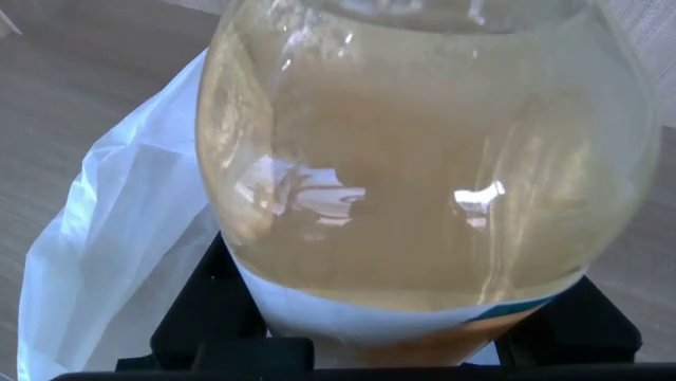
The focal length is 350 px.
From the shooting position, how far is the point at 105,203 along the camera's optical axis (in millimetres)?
275

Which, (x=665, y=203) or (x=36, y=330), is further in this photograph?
(x=665, y=203)

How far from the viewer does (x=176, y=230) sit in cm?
30.8

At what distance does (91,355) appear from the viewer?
0.802 feet

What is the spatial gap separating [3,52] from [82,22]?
11.6cm

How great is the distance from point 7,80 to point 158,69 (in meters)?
0.20

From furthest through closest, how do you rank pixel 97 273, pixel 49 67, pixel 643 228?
1. pixel 49 67
2. pixel 643 228
3. pixel 97 273

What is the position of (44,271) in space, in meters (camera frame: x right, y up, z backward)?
(-0.211, -0.061, -0.244)

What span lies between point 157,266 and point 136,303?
0.108 feet

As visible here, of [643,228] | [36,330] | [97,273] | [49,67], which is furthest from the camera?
[49,67]

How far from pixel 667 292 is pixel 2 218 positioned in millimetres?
637

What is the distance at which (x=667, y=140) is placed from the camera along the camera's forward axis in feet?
1.24

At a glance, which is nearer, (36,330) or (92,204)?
(36,330)

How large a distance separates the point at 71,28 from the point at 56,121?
0.22 m

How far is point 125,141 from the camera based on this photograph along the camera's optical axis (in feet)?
0.89

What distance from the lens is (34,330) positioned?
216mm

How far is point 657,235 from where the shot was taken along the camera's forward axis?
32.9cm

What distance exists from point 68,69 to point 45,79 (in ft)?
0.10

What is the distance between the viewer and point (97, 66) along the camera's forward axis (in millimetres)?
484

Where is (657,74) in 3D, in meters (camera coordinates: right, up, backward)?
(0.317, 0.111, -0.337)

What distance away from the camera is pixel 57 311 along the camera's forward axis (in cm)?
23.8

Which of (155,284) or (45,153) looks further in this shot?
(45,153)

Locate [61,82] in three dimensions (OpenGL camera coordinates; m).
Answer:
(-0.375, 0.143, -0.462)
